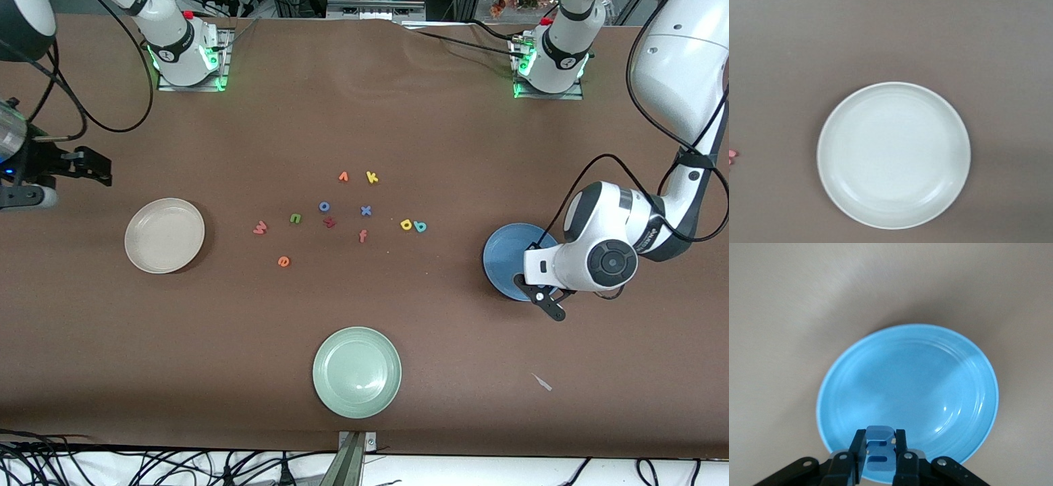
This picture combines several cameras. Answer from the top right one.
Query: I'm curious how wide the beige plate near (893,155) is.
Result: 200mm
